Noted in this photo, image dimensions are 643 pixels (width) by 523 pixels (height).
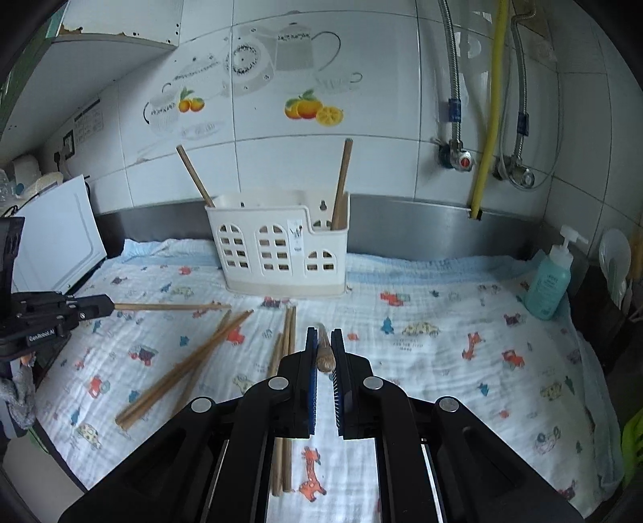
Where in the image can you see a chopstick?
(324, 354)

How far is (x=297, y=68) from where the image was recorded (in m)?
0.310

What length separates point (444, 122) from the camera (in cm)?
32.8

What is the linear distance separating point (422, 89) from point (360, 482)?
1.726 ft

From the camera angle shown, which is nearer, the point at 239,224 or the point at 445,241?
the point at 239,224

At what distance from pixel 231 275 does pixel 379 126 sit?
1.125 feet

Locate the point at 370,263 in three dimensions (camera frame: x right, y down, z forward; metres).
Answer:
(0.088, -0.018, 0.435)

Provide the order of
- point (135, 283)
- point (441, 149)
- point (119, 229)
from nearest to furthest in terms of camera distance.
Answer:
1. point (441, 149)
2. point (135, 283)
3. point (119, 229)

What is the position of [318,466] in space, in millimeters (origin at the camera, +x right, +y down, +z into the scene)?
(-3, 169, 168)

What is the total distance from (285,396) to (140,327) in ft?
1.170

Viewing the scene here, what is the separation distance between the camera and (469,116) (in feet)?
1.014

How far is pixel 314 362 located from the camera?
96mm

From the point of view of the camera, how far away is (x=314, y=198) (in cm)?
34.0

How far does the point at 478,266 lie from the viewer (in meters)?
0.417

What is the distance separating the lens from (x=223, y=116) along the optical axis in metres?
0.365

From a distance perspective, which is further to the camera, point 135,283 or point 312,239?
point 135,283

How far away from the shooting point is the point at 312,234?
0.307 metres

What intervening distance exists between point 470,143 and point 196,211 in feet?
1.795
